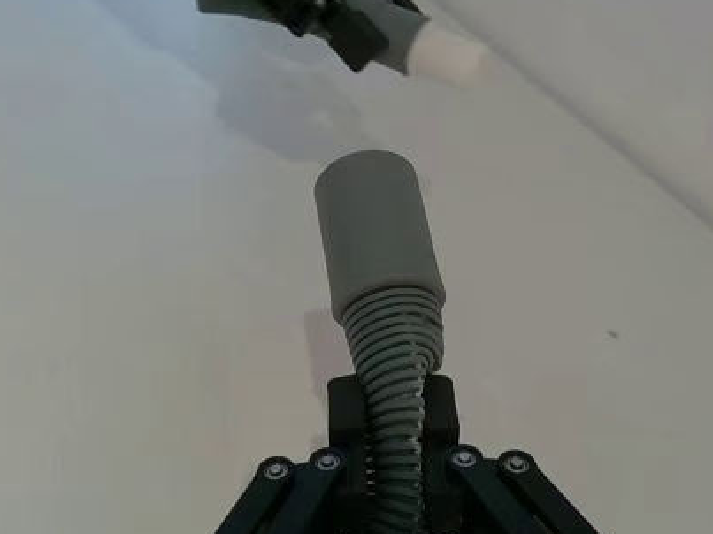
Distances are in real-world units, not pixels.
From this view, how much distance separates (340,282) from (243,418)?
144mm

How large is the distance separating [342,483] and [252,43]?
44.5 cm

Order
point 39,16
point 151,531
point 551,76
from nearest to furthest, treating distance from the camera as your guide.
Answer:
1. point 151,531
2. point 39,16
3. point 551,76

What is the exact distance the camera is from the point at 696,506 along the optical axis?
31.2 centimetres

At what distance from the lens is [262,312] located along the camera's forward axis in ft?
1.144

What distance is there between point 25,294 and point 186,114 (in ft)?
0.578

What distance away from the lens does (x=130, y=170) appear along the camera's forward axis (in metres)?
0.405

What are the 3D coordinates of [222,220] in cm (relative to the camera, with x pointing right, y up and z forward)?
(-7.5, 2.6, 39.1)

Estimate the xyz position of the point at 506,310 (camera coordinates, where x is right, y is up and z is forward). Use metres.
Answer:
(0.084, -0.024, 0.385)

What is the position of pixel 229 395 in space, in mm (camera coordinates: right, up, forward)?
(-57, -57, 308)

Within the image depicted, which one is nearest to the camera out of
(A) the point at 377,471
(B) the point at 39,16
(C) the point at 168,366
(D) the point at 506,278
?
(A) the point at 377,471

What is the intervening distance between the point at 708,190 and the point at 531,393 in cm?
29.9

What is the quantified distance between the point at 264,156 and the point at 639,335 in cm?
24.8

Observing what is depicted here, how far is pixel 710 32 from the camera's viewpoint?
515mm

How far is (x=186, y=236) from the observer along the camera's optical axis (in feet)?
1.234

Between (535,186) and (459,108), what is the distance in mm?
100

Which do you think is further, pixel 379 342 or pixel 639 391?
pixel 639 391

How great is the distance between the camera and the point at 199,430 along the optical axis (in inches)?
11.47

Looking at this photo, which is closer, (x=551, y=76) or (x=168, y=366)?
(x=168, y=366)

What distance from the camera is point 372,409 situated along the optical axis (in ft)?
0.538

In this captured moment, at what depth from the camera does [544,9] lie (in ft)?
2.096

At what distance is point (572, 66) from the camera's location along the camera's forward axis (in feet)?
2.056
